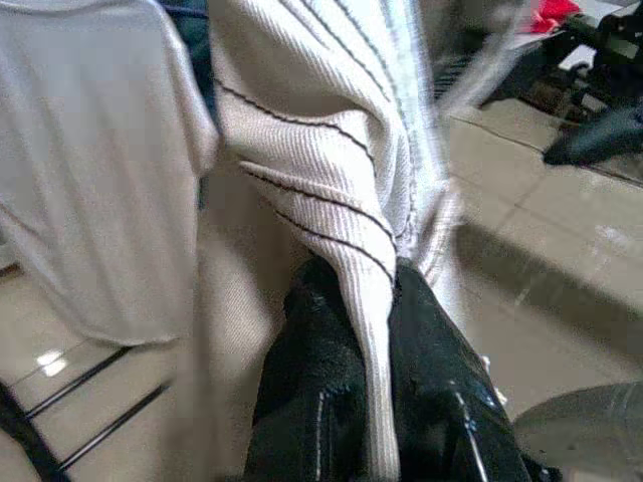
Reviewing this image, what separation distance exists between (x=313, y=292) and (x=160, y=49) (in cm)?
50.1

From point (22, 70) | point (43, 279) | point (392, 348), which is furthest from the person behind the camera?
point (43, 279)

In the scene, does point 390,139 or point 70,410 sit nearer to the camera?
point 390,139

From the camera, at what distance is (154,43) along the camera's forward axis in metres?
0.460

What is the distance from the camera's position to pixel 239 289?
0.100 metres

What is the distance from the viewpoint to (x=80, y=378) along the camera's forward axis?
3.115 feet

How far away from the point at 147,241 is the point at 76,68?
0.311 metres

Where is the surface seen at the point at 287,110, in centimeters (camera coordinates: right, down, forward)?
(-0.8, -2.5, 7.8)

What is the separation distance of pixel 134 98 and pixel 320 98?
52.5cm

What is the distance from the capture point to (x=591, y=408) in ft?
1.315

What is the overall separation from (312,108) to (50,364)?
3.784 feet

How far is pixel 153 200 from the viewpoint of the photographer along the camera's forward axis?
640 millimetres

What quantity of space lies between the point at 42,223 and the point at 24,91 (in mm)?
239

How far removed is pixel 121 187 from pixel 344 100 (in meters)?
0.635

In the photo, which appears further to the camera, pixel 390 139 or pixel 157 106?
pixel 157 106

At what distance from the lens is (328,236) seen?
6.6 cm

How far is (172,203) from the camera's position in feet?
2.121

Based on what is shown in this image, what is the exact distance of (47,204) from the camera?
2.054 feet

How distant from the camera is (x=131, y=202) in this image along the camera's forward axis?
64.1cm

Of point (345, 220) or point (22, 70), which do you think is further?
point (22, 70)

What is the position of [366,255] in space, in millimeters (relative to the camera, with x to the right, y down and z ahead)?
(6, 2, 65)

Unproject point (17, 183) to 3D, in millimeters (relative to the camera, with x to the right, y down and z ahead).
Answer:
(-456, -89, 594)

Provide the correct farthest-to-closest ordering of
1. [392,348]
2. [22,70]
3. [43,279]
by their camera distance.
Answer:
[43,279]
[22,70]
[392,348]
